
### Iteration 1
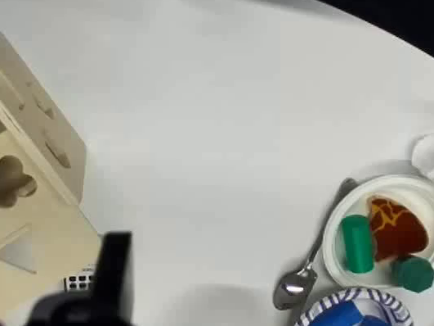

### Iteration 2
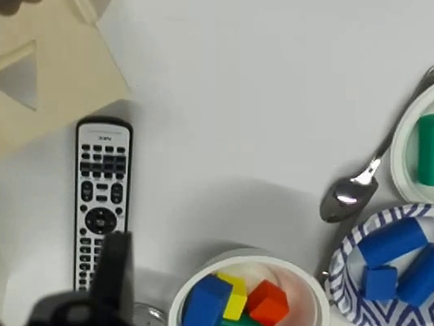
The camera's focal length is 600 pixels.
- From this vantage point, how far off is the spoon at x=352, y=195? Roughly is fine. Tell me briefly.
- Around 585 millimetres.
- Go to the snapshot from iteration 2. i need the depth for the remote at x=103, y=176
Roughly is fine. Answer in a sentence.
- The remote at x=103, y=176 sits about 538 millimetres away.
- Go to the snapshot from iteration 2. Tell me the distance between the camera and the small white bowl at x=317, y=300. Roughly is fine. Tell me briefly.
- 577 millimetres, roughly.
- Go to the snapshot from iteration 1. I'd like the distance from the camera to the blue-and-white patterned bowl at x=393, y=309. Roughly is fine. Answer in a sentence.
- The blue-and-white patterned bowl at x=393, y=309 sits about 716 millimetres away.
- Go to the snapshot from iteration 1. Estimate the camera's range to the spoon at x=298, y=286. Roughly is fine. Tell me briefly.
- Somewhere near 697 millimetres.
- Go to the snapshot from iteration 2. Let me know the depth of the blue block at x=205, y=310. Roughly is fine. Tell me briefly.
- Depth: 552 millimetres.
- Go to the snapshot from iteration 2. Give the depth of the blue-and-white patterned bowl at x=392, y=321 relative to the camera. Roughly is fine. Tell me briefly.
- Looks like 619 millimetres.
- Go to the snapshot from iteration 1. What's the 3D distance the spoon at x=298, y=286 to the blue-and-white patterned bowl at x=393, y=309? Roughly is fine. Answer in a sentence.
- I'd say 120 millimetres.
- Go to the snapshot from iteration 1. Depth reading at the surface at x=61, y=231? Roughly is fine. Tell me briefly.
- 493 millimetres.
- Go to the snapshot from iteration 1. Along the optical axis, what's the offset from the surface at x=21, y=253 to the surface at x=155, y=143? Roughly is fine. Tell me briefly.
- Estimated 115 millimetres.
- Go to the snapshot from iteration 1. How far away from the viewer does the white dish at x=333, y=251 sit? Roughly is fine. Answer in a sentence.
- That's 685 millimetres.
